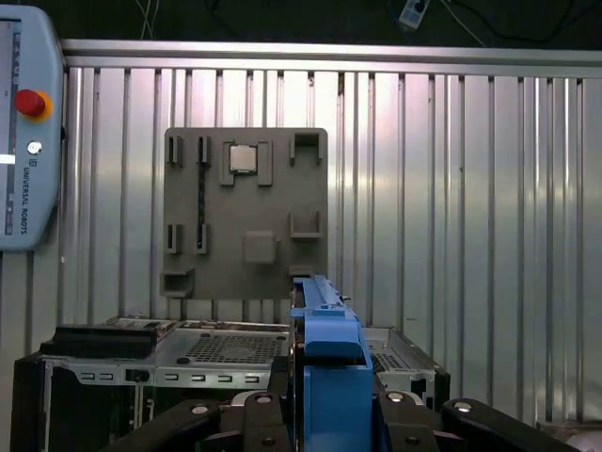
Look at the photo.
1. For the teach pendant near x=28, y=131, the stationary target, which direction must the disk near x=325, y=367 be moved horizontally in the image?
left
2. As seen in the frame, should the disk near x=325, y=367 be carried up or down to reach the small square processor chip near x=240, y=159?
up
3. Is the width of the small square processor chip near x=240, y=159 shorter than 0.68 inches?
no
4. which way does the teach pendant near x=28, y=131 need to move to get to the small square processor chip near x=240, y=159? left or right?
right
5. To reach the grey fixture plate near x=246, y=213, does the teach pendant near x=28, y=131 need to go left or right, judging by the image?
right
